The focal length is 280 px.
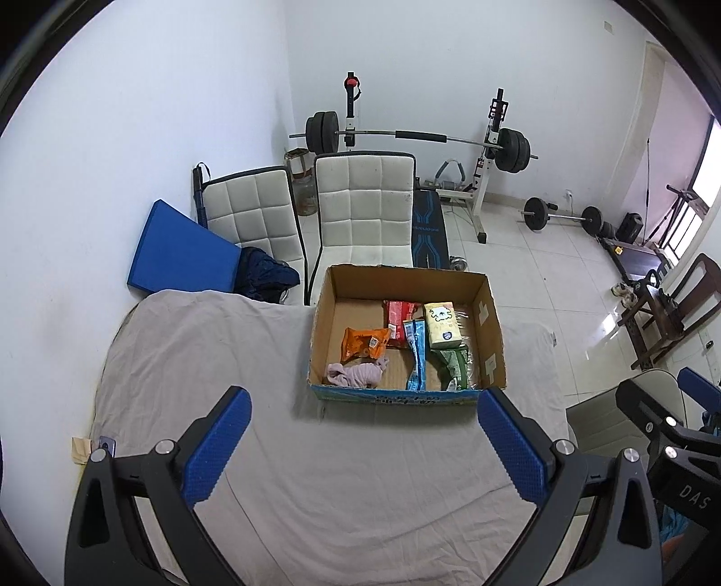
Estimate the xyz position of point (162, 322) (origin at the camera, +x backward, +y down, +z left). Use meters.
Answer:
(-0.542, 0.034, 0.472)

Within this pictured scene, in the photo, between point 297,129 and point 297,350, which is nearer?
point 297,350

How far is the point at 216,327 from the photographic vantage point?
1.786 feet

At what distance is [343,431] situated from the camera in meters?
0.431

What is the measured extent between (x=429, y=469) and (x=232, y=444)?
0.399m

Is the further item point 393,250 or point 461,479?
point 393,250

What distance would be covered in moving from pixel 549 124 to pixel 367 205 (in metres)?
1.602

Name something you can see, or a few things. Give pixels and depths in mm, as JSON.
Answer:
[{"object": "grey cloth-covered table", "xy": [203, 360], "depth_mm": 496}, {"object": "blue packet", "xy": [416, 355], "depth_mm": 474}, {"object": "pink cloth", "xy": [358, 374], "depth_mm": 452}, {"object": "orange packet", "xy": [362, 343], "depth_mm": 491}, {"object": "red packet", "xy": [399, 315], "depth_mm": 531}, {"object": "open cardboard box", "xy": [488, 315], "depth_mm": 468}]

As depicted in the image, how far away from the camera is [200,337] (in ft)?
1.732

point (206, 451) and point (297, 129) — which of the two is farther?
point (297, 129)

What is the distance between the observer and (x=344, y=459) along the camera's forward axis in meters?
0.401

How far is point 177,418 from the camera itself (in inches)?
16.47

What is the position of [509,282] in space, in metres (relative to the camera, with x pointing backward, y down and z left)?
(-1.456, -0.151, -0.886)

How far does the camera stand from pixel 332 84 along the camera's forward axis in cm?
128.4

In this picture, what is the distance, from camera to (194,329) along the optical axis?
537mm

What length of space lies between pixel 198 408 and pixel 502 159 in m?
1.814

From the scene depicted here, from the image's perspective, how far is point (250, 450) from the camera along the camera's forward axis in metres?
0.401

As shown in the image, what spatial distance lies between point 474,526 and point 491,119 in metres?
1.807
